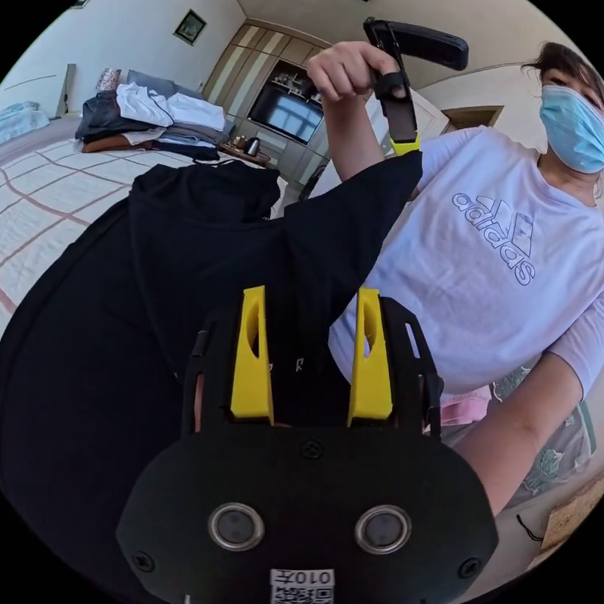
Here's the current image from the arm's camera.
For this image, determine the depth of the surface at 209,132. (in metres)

0.629 metres

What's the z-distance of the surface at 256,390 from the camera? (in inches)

2.7 inches

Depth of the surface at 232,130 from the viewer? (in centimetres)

278.3 centimetres

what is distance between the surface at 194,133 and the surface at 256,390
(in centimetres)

98.3 centimetres

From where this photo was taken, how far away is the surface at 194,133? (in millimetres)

599 millimetres

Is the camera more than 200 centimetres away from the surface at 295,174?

yes

